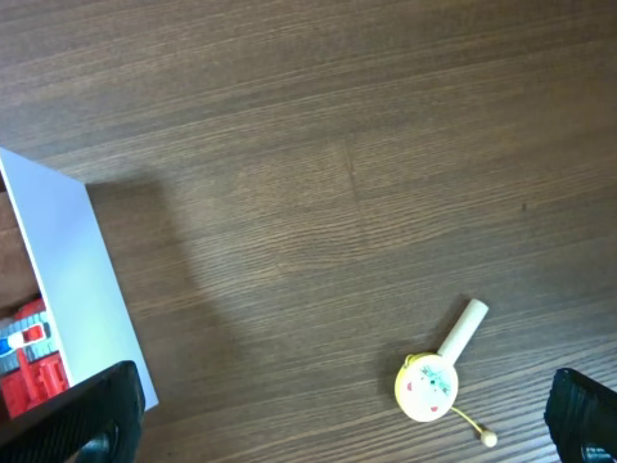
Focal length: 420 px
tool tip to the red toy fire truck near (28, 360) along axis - 125 mm
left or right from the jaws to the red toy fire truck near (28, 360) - left
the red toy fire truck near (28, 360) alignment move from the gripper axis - left: 200 mm / down: 108 mm
